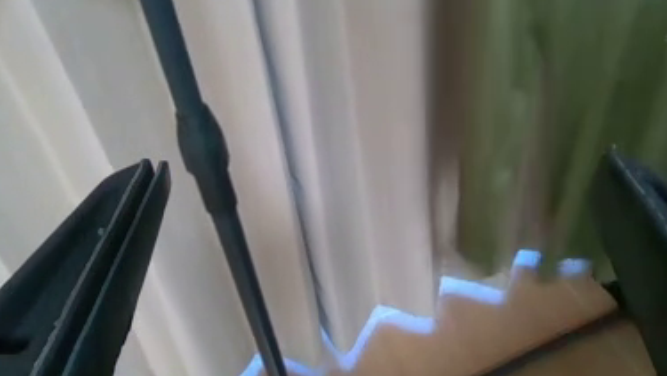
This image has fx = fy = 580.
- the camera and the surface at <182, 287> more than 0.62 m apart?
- Yes
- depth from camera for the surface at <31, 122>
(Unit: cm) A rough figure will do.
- 68 cm
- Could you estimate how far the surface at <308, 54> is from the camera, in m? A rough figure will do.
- 0.69 m
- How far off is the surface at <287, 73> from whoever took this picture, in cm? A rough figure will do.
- 69 cm
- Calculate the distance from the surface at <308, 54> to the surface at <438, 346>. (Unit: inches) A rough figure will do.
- 28 in
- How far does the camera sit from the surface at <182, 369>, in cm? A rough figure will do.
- 103 cm
